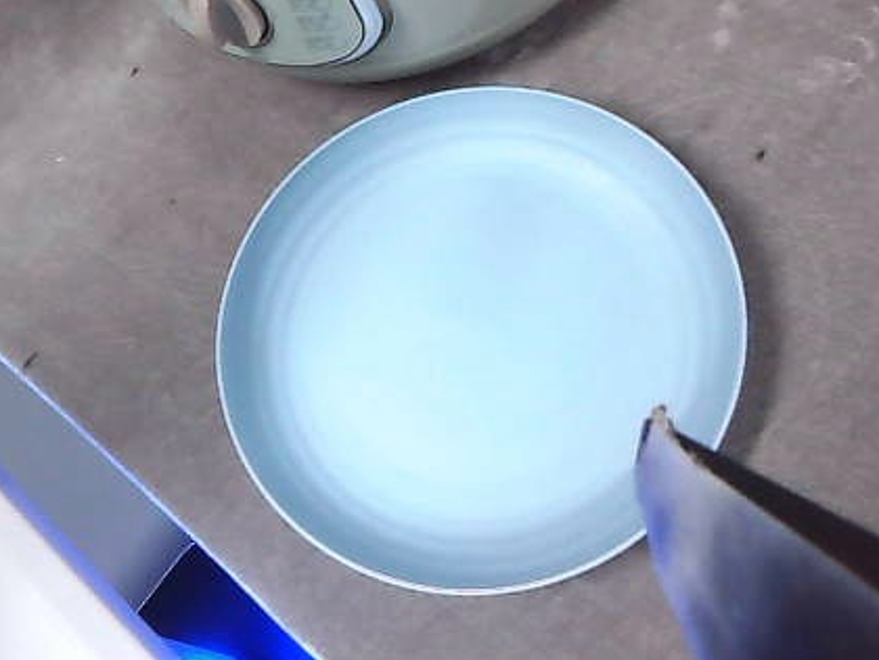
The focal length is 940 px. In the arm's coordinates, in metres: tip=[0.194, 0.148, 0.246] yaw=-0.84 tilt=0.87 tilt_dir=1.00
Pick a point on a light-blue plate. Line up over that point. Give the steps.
Light-blue plate: pixel (469, 294)
Going straight down, the gripper lands at: (499, 618)
Gap right in the picture ~ -0.001 m
Gap up in the picture ~ 0.123 m
Picture right, in the arm's axes = (cos(yaw), sin(yaw)) = (cos(-0.84), sin(-0.84)) = (0.667, -0.745)
Picture up, in the arm's axes = (-sin(yaw), cos(yaw)) = (0.745, 0.667)
Move = gap right * picture right + gap up * picture up = -0.001 * (0.667, -0.745) + 0.123 * (0.745, 0.667) = (0.091, 0.083) m
Target = tip + move = (0.194, 0.148) + (0.091, 0.083) = (0.285, 0.231) m
Distance to move = sqrt(0.091**2 + 0.083**2) = 0.123 m
Already lined up (within 0.02 m)? 0.123 >= 0.02, so no
